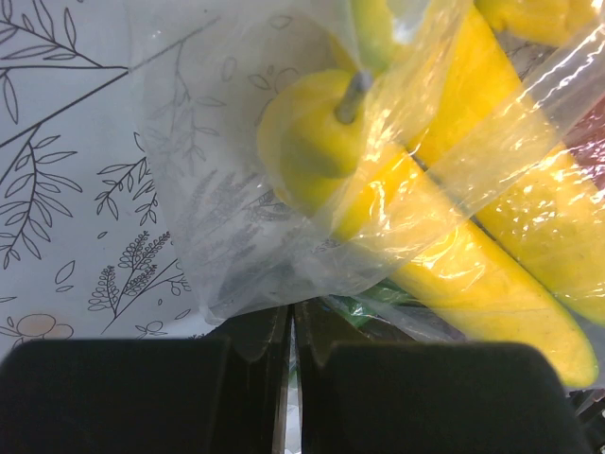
Which of the surface at column 396, row 223 or the surface at column 118, row 43 is the shorter distance from the camera?
A) the surface at column 396, row 223 B) the surface at column 118, row 43
B)

Can you tell how far the surface at column 325, row 171 is from the camera?
A) 21.3 cm B) 9.8 cm C) 4.5 cm
B)

Please tell me the depth of the surface at column 480, row 183 as seen from the camera.
A) 11.0 cm B) 5.7 cm C) 21.2 cm D) 3.0 cm
A)

Where along the depth axis is the surface at column 401, row 310, counting from the camera?
A) 26.2 cm B) 13.5 cm C) 7.0 cm
B)

Give me the range from the camera to the surface at column 441, row 114.
A) 18.0 cm B) 10.3 cm
B)

